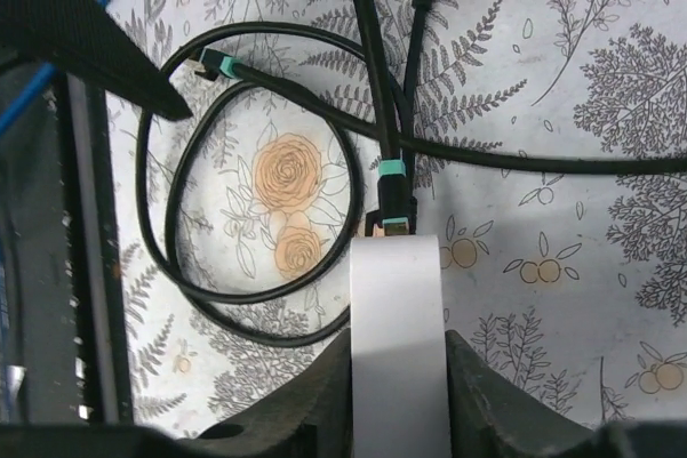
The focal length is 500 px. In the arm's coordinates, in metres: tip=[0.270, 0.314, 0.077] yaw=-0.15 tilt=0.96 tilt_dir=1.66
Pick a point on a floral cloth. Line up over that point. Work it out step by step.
Floral cloth: at (660, 296)
Spot straight below the gripper: (455, 328)
Error right in the picture ≈ 0.081 m
Error up in the picture ≈ 0.014 m
Picture right, in the arm's axes = (cos(yaw), sin(yaw)) = (cos(-0.15), sin(-0.15)) = (0.989, -0.149)
Picture up, in the arm's axes = (-sin(yaw), cos(yaw)) = (0.149, 0.989)
Move = error right × picture right + error up × picture up = 0.081 × (0.989, -0.149) + 0.014 × (0.149, 0.989) = (0.082, 0.002) m
New position = tip + move = (0.270, 0.314) + (0.082, 0.002) = (0.352, 0.316) m
Distance to move = √(0.082² + 0.002²) = 0.082 m
Lined up before the move (within 0.02 m)? 0.082 ≥ 0.02, so no
